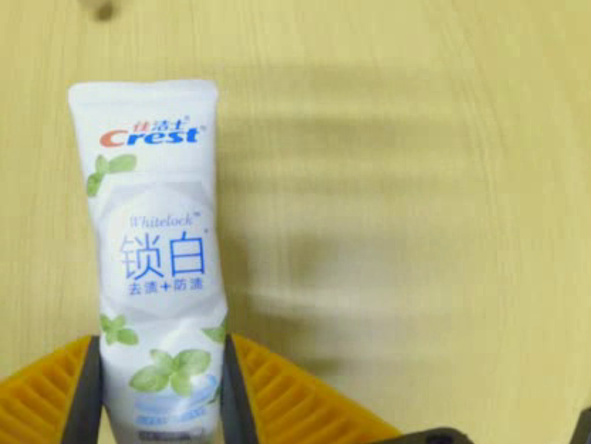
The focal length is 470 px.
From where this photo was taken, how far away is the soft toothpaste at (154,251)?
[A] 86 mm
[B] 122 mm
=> B
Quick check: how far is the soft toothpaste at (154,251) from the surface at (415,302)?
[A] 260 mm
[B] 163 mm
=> B
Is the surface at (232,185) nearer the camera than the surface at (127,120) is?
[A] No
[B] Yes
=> A
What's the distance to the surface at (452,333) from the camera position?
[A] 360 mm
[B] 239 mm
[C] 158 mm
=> B
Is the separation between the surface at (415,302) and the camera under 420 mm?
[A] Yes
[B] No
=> A
